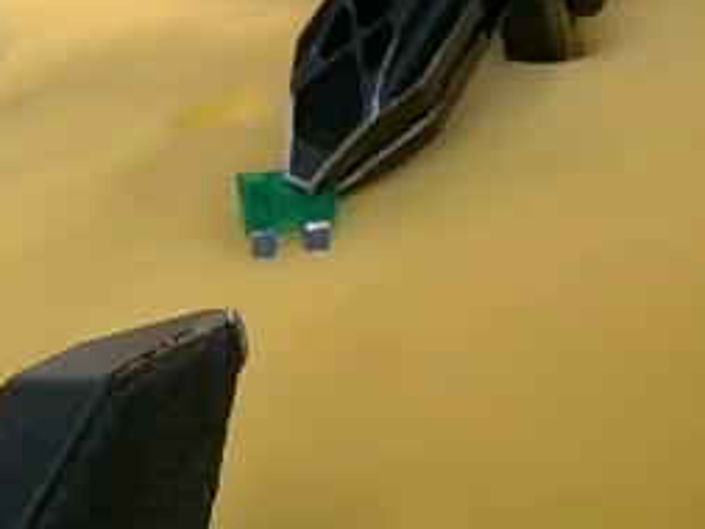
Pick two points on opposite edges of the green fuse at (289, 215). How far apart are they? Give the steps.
True span ≈ 1.7 cm
Endpoints: (243, 215), (335, 215)
Span in pixels = 335 - 243 = 92 px
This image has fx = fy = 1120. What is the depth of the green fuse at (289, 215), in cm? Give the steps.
Distance = focal length * true span / span in pixels = 1120 * 1.7 / 92 = 20.7 cm
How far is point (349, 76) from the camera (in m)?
0.214
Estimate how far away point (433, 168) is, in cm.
22.1
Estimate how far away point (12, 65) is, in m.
0.296
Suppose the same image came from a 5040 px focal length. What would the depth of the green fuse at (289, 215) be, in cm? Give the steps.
Distance = focal length * true span / span in pixels = 5040 * 1.7 / 92 = 93.1 cm
